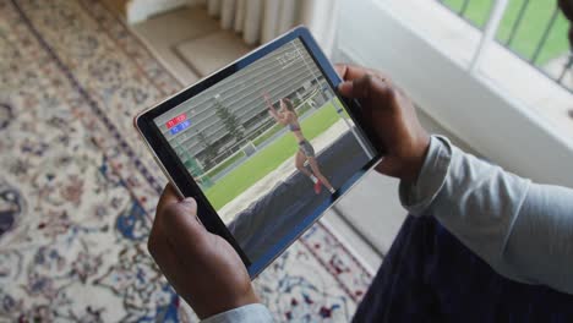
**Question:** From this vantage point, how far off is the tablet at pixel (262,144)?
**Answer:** It's roughly 0.710 meters from the lens.

